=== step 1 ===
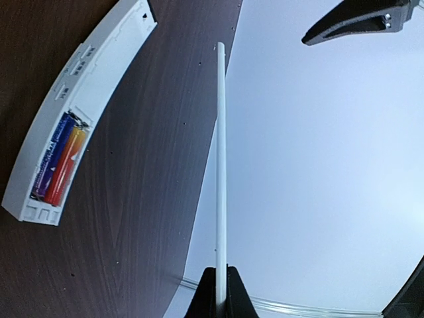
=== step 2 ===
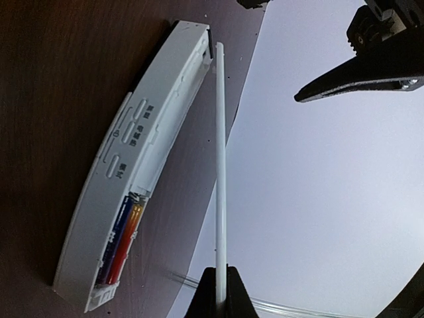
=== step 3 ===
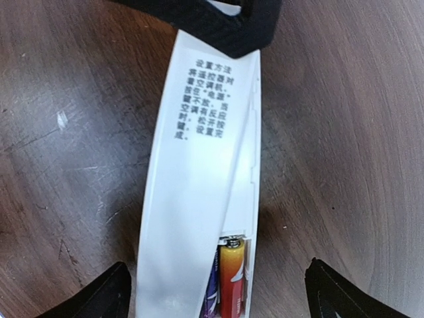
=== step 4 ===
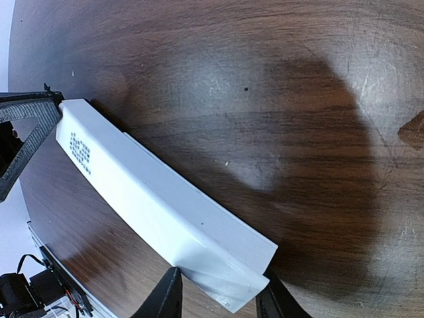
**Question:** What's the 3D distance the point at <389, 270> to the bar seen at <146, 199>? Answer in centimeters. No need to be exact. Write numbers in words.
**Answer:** eleven centimetres

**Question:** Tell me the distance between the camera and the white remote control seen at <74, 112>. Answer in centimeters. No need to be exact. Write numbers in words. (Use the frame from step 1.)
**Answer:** ten centimetres

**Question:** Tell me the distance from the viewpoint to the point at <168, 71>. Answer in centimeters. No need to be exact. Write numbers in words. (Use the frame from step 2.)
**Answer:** ten centimetres

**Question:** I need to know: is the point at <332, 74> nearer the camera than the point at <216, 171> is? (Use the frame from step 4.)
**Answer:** yes

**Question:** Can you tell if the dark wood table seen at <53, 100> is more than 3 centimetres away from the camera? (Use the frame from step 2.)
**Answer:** yes

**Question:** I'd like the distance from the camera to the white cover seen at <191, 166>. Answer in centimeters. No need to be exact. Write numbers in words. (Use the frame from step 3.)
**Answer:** seven centimetres

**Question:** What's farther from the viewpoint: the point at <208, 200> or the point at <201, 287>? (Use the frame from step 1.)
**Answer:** the point at <208, 200>

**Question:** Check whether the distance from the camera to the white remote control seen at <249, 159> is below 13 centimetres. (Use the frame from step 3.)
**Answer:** yes

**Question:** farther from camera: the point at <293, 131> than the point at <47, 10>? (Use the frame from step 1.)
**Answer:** yes

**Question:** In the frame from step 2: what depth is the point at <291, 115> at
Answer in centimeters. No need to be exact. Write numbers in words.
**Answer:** fifty-seven centimetres

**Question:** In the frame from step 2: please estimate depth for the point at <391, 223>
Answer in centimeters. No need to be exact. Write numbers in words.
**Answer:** fifty-nine centimetres

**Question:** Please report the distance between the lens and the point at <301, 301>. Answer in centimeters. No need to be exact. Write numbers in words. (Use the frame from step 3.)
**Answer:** twelve centimetres

